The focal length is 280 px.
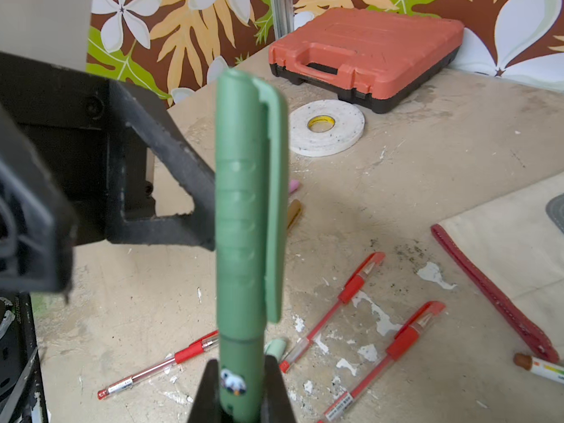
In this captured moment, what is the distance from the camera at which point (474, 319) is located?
27.4 centimetres

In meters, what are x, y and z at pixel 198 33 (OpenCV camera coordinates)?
(-0.188, -0.367, 0.609)

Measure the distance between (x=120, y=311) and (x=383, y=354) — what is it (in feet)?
0.914

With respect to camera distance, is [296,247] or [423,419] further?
[296,247]

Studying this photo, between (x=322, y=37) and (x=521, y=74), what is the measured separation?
0.297m

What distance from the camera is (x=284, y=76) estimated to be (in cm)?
56.7

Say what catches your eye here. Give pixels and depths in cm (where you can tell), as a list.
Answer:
- dark green cap (242, 191)
- dark green pen (241, 344): 6.6 cm

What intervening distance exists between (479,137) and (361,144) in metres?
0.136

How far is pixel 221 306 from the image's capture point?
0.066 m

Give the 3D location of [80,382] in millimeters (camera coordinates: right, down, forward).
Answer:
(-211, 168, 264)

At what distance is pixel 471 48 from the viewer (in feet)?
1.689

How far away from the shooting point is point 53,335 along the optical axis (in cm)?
29.8

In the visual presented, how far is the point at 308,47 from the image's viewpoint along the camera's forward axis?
524mm

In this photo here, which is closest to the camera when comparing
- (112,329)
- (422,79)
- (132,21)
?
(112,329)

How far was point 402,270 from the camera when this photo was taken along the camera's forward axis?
0.307 metres

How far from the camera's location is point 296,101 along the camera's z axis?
1.711 feet

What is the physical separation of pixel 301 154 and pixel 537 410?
32.5 cm

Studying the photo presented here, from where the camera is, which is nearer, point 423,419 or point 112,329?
point 423,419
